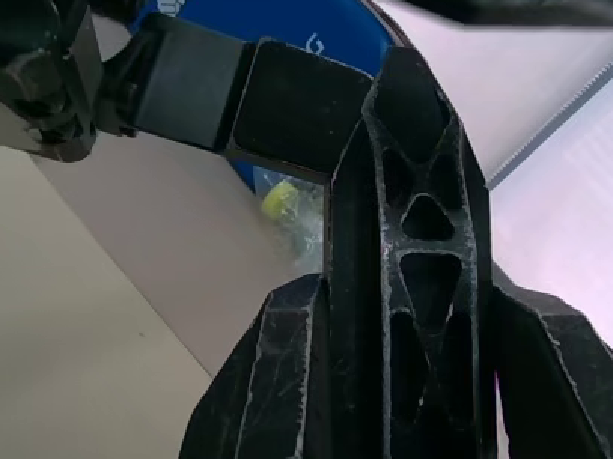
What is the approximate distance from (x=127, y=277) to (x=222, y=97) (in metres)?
0.274

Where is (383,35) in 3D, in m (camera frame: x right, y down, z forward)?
(0.068, -0.170, 0.513)

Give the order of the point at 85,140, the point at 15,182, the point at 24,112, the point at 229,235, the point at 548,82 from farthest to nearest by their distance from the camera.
the point at 548,82 → the point at 229,235 → the point at 15,182 → the point at 85,140 → the point at 24,112

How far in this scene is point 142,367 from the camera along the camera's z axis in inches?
13.20

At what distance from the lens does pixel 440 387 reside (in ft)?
0.298

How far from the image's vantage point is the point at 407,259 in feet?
0.291

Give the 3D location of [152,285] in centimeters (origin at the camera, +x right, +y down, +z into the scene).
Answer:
(-9.7, 3.6, 39.0)

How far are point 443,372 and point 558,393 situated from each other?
2.7 centimetres

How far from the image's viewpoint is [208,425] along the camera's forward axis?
67 mm

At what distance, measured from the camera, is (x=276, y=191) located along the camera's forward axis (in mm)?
534

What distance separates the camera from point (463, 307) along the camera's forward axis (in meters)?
0.089

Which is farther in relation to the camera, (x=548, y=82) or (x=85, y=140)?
(x=548, y=82)

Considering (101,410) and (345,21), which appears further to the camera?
(345,21)

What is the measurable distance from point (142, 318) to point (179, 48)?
0.263m

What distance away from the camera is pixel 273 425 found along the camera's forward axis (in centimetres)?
6.4

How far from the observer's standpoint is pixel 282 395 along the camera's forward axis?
0.067m

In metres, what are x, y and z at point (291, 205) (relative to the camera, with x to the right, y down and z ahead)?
(-0.012, -0.021, 0.531)

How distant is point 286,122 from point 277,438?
7.9cm

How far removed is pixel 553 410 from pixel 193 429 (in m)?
0.041

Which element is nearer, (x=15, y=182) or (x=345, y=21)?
(x=15, y=182)

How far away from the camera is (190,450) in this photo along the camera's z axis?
65 millimetres

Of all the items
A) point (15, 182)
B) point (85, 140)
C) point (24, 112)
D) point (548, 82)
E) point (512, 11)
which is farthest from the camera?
point (548, 82)

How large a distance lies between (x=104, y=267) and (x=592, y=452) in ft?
1.141
